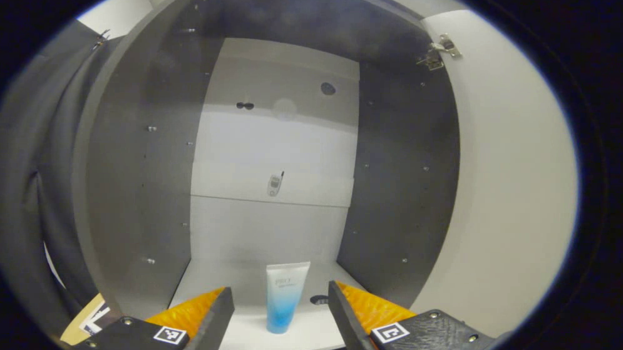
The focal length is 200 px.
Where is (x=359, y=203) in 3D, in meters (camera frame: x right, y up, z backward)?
(0.115, -0.075, -0.460)

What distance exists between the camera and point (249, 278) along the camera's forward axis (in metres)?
0.35

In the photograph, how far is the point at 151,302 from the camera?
13.1cm

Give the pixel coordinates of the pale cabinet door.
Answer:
(505,181)

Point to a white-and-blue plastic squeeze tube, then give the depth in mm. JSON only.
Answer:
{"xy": [283, 296], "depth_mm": 195}

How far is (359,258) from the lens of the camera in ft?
1.36

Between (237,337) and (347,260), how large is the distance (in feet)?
1.11

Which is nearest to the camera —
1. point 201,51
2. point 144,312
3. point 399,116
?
point 144,312

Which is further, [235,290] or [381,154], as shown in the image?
[381,154]

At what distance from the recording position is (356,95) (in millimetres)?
511

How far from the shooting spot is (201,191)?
37.8 cm

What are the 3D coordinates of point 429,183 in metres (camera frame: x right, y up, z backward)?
(0.186, -0.010, -0.276)

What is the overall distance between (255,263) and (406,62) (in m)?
0.61

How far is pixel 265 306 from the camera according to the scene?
0.27 m

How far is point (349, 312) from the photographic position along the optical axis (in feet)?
0.31

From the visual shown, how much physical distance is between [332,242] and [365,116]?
37.4cm

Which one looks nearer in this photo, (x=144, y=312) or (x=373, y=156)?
(x=144, y=312)

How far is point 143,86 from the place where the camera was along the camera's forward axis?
0.12 metres

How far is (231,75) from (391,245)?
53.5 centimetres

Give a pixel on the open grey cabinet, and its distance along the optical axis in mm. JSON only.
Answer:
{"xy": [129, 169], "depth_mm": 125}
